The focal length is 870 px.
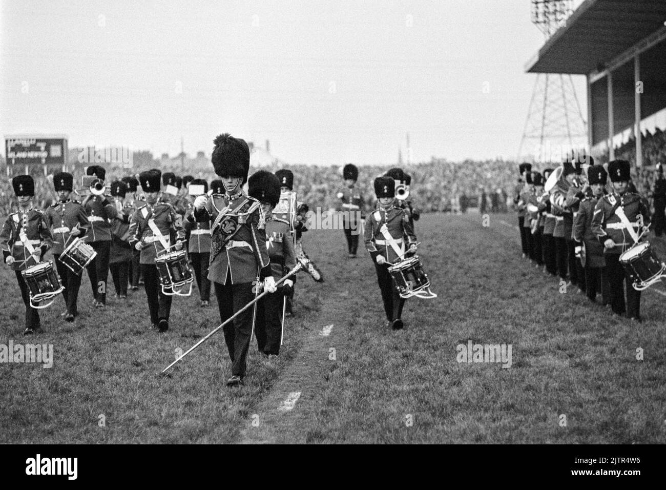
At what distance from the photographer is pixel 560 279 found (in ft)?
53.5

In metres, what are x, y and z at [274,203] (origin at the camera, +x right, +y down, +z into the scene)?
(-0.69, -0.49, 10.26)

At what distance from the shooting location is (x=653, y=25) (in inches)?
1047

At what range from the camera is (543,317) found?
40.3 feet

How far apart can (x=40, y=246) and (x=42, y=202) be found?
29704 mm

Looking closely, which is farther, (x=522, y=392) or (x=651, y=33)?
(x=651, y=33)

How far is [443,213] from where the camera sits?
154 ft

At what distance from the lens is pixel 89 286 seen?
16.8 m

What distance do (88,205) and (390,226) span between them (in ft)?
18.8

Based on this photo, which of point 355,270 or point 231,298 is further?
point 355,270

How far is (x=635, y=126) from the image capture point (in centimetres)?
3478

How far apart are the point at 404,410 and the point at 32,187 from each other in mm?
7142

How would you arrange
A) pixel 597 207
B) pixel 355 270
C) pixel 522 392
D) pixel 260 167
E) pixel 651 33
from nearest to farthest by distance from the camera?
pixel 522 392 < pixel 597 207 < pixel 355 270 < pixel 651 33 < pixel 260 167

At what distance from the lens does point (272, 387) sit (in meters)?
8.79

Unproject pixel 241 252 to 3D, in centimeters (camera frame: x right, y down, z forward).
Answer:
(-91, 8, 873)

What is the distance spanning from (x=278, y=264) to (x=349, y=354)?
1.50 metres

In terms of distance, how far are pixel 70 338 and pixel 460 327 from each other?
16.8 feet

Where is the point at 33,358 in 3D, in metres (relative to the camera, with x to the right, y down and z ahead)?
(-3.49, 1.32, 10.20)

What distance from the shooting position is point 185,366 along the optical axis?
9.45 meters

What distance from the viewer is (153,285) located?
39.1 ft

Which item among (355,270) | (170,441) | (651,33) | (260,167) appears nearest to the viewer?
(170,441)

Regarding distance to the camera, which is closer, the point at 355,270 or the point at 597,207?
the point at 597,207
